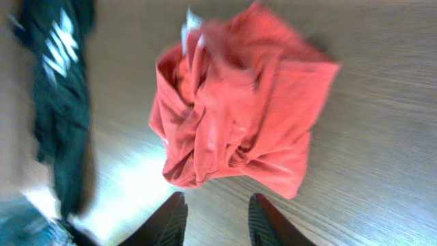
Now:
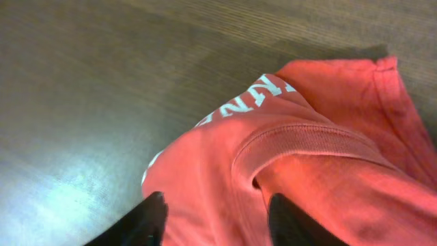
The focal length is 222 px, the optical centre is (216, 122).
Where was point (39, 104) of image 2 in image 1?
[125, 84]
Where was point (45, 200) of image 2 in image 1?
[136, 147]
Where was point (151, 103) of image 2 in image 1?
hidden
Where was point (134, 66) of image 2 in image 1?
[179, 41]
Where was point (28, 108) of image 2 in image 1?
[119, 88]
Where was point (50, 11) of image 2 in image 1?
[124, 20]
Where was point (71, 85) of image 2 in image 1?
[142, 65]
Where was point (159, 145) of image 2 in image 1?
hidden
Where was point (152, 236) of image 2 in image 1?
on the gripper
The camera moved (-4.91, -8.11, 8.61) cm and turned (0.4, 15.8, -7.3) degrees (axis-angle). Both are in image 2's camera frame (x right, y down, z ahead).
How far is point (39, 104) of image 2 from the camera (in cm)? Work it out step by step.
In image 1: (125, 84)
Lens distortion: small
With the camera's turn undone = (125, 84) rotated by (-0.4, -15.8, 7.3) degrees = (49, 62)
Parallax in y = 62 - 104 = -42 px
Pixels from centre = 62 - 122 = -60 px
Depth = (focal length · move down - pixels from centre · move ahead) / parallax = (222 · (-8.11) - (-60) · 8.61) / (-42) = (-1800.42 - (-516.6)) / (-42) = -1283.82 / (-42) = 30.6 cm
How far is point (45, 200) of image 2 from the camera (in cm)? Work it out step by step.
In image 1: (136, 147)
Lens distortion: small
With the camera's turn undone = (136, 147) rotated by (-0.4, -15.8, 7.3) degrees = (54, 136)
Parallax in y = 136 - 200 = -64 px
Pixels from centre = 136 - 122 = 14 px
Depth = (focal length · move down - pixels from centre · move ahead) / parallax = (222 · (-8.11) - 14 · 8.61) / (-64) = (-1800.42 - 120.54) / (-64) = -1920.96 / (-64) = 30.0 cm
